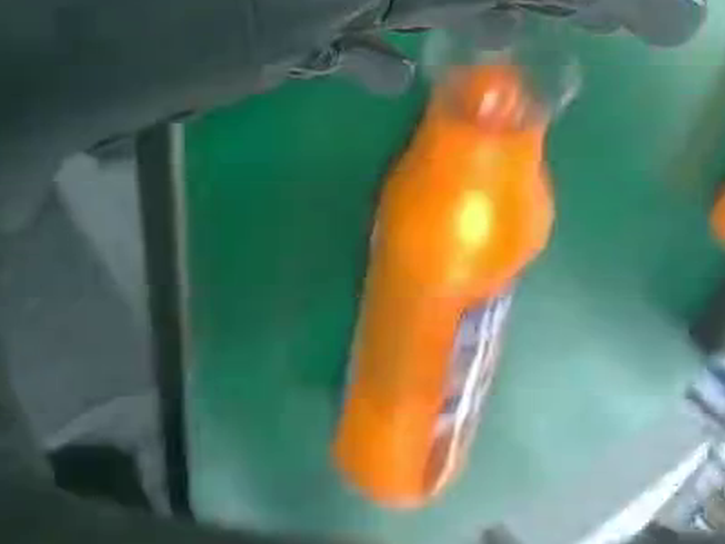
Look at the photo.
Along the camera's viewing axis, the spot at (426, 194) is 308 millimetres out.
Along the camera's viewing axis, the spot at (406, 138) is 333 millimetres out.
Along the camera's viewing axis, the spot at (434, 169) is 306 millimetres out.
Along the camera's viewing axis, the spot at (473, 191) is 303 millimetres out.
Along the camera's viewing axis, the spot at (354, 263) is 375 millimetres out.
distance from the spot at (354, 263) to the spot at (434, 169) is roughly 84 millimetres
